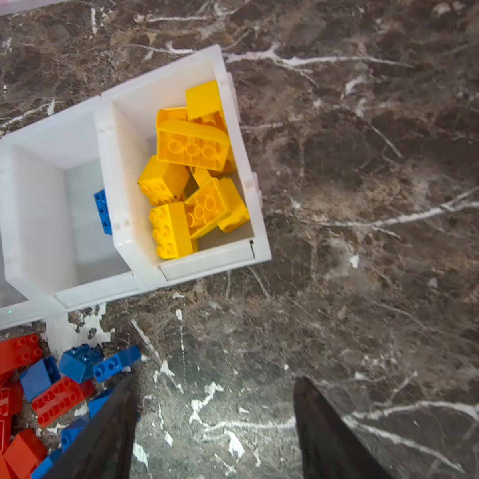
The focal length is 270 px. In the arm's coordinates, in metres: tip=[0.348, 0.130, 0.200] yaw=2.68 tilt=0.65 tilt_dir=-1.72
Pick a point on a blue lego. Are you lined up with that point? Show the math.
Blue lego: at (105, 370)
Spot straight below the gripper: (256, 321)
Gap right in the picture ≈ -0.149 m
Gap up in the picture ≈ -0.045 m
Picture right, in the arm's axes = (cos(yaw), sin(yaw)) = (cos(2.68), sin(2.68)) = (-0.895, 0.445)
Picture up, in the arm's axes = (-sin(yaw), cos(yaw)) = (-0.445, -0.895)
Move = gap right * picture right + gap up * picture up = -0.149 * (-0.895, 0.445) + (-0.045) * (-0.445, -0.895) = (0.153, -0.026) m
Goal = tip + move = (0.348, 0.130) + (0.153, -0.026) = (0.501, 0.104) m
Length of the move = sqrt(0.153^2 + (-0.026)^2) = 0.155 m
Lined up (within 0.02 m)? 0.155 >= 0.02, so no
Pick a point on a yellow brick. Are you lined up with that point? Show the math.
Yellow brick: at (177, 245)
Spot straight below the gripper: (256, 321)
Gap right in the picture ≈ -0.067 m
Gap up in the picture ≈ 0.068 m
Picture right, in the arm's axes = (cos(yaw), sin(yaw)) = (cos(2.68), sin(2.68)) = (-0.895, 0.445)
Picture up, in the arm's axes = (-sin(yaw), cos(yaw)) = (-0.445, -0.895)
Move = gap right * picture right + gap up * picture up = -0.067 * (-0.895, 0.445) + 0.068 * (-0.445, -0.895) = (0.030, -0.091) m
Goal = tip + move = (0.348, 0.130) + (0.030, -0.091) = (0.378, 0.039) m
Length of the move = sqrt(0.030^2 + (-0.091)^2) = 0.096 m
Lined up (within 0.02 m)? 0.096 >= 0.02, so no
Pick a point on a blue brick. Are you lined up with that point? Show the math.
Blue brick: at (81, 358)
Spot straight below the gripper: (256, 321)
Gap right in the picture ≈ -0.187 m
Gap up in the picture ≈ -0.039 m
Picture right, in the arm's axes = (cos(yaw), sin(yaw)) = (cos(2.68), sin(2.68)) = (-0.895, 0.445)
Picture up, in the arm's axes = (-sin(yaw), cos(yaw)) = (-0.445, -0.895)
Move = gap right * picture right + gap up * picture up = -0.187 * (-0.895, 0.445) + (-0.039) * (-0.445, -0.895) = (0.185, -0.048) m
Goal = tip + move = (0.348, 0.130) + (0.185, -0.048) = (0.533, 0.082) m
Length of the move = sqrt(0.185^2 + (-0.048)^2) = 0.191 m
Lined up (within 0.02 m)? 0.191 >= 0.02, so no
